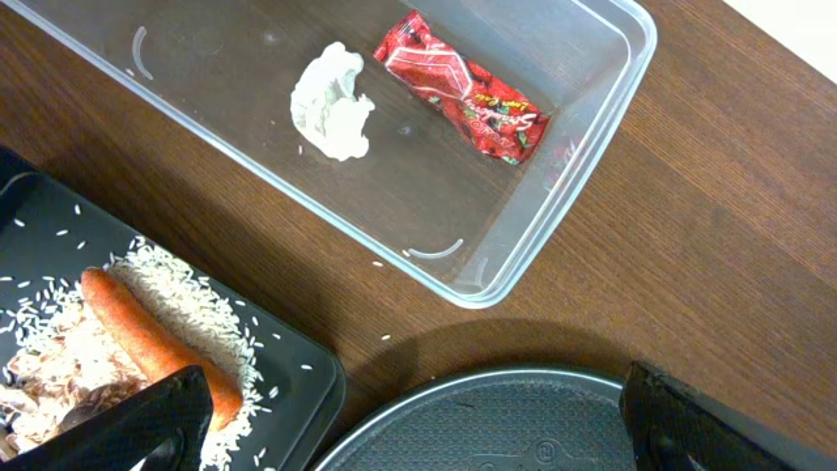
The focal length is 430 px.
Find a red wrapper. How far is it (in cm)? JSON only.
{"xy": [459, 89], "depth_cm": 30.4}
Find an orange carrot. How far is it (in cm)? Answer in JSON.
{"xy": [151, 338], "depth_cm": 24.9}
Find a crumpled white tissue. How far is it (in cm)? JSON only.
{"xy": [330, 102], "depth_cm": 27.9}
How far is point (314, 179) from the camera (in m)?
0.296
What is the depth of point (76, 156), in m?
0.284
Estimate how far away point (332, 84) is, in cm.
28.5
